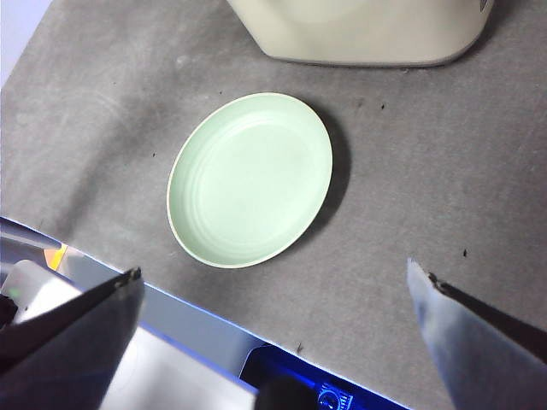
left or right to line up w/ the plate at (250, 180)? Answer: left
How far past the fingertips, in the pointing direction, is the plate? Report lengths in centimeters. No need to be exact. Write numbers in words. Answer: twenty-nine centimetres
